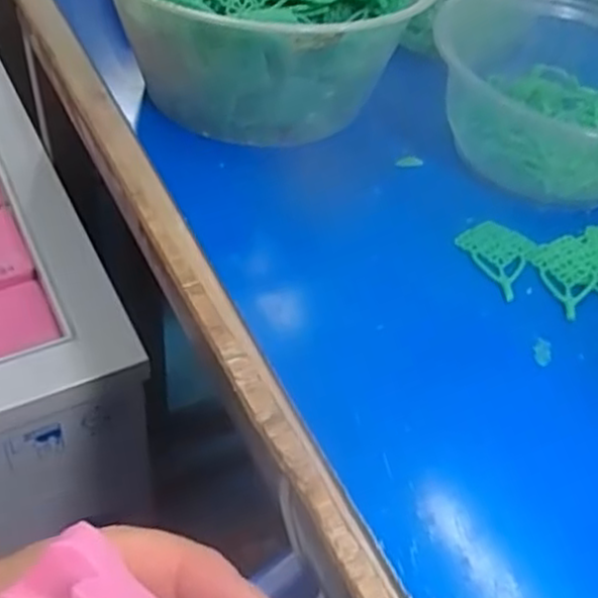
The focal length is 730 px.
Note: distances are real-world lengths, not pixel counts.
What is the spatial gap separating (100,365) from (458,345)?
0.782 feet

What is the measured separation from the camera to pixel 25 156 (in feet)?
1.92

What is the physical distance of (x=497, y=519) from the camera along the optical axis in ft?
0.79

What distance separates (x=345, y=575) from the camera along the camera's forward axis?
0.23 metres

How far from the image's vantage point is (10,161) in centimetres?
58.3

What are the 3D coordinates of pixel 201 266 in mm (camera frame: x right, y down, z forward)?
(-39, -13, 298)

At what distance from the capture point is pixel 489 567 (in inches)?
8.89

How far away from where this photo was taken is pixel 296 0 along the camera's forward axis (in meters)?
0.32

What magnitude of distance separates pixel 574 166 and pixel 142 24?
0.20m

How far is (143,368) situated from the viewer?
0.46m

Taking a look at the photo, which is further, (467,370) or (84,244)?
(84,244)

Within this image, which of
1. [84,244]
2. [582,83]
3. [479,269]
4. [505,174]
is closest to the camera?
[479,269]

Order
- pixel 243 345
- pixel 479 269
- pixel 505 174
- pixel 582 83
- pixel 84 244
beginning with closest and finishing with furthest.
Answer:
1. pixel 243 345
2. pixel 479 269
3. pixel 505 174
4. pixel 582 83
5. pixel 84 244

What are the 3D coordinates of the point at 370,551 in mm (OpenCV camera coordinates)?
(22, 76, 228)

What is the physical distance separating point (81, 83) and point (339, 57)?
14.8cm

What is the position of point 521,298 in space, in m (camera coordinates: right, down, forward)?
(0.092, 0.000, 0.299)

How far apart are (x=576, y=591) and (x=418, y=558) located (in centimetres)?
4.9

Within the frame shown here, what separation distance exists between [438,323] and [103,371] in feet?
0.75

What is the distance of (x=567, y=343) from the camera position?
286 mm

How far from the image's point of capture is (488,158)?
34.9 centimetres

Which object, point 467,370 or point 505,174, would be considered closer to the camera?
point 467,370

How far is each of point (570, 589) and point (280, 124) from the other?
0.731ft

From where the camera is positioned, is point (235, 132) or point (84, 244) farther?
point (84, 244)
